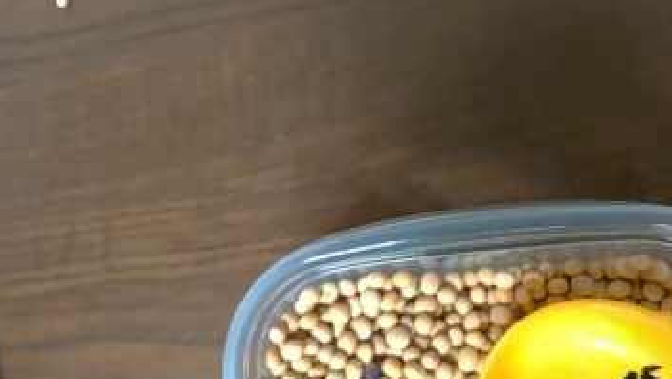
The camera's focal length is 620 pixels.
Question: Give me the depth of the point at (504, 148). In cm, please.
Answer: approx. 25.9cm

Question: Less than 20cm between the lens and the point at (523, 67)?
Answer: no

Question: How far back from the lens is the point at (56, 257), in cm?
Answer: approx. 28.8cm

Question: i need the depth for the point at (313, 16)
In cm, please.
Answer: approx. 28.9cm

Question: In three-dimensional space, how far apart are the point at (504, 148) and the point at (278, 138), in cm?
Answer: approx. 9.6cm

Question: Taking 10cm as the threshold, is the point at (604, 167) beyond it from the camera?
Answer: yes

